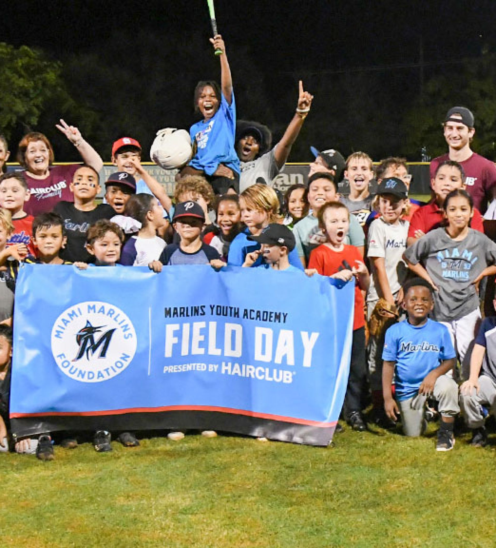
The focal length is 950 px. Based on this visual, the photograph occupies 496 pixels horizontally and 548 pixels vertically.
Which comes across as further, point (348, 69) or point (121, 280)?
point (348, 69)

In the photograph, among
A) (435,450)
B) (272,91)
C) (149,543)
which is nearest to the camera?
(149,543)

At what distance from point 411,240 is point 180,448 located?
257 centimetres

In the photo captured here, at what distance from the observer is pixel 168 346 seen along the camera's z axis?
274 inches

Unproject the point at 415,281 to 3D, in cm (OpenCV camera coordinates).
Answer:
(126, 6, 716)

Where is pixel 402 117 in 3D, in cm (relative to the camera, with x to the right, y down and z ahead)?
(954, -970, 5875)

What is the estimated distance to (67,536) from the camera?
5.19 metres

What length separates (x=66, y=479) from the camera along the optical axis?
20.1 ft

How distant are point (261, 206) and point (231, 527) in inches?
113

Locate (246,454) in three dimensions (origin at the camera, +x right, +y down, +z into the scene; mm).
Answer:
(-10, 1257, 6605)

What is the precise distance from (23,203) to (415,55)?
55955 millimetres

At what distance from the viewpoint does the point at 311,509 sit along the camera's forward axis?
218 inches

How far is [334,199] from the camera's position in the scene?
816 cm

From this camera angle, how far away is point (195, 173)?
9.60 metres

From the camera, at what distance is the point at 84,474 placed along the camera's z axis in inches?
245

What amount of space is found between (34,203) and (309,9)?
177ft

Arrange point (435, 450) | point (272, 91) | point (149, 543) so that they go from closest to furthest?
point (149, 543)
point (435, 450)
point (272, 91)

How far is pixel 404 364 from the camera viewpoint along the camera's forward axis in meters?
7.13

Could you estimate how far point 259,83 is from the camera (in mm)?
56906

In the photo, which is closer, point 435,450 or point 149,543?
point 149,543

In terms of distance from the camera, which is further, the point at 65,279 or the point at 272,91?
the point at 272,91

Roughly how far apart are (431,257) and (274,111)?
51147mm

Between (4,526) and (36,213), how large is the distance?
3.96 meters
